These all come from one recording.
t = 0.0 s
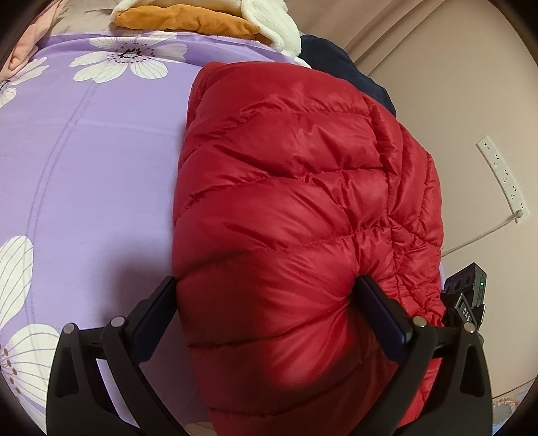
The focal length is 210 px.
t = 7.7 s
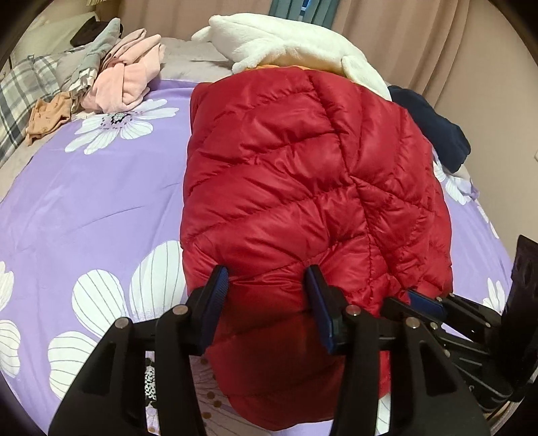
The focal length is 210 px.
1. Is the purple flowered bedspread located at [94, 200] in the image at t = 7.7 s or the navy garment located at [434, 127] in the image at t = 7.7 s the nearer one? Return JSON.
{"result": "purple flowered bedspread"}
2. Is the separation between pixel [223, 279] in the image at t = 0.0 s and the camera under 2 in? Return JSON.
{"result": false}
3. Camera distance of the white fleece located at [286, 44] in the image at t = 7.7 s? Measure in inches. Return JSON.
{"result_in": 12.3}
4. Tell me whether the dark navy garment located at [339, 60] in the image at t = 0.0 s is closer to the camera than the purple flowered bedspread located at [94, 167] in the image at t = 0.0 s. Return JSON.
{"result": false}
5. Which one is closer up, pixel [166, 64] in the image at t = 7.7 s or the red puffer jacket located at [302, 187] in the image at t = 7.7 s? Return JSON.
{"result": "red puffer jacket located at [302, 187] in the image at t = 7.7 s"}
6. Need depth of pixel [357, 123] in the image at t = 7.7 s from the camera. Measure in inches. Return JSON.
{"result_in": 4.4}
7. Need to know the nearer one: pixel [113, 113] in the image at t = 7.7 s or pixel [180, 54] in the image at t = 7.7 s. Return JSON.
{"result": "pixel [113, 113] in the image at t = 7.7 s"}
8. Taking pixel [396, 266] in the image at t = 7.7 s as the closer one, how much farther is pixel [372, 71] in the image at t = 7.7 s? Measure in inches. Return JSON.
{"result_in": 11.1}
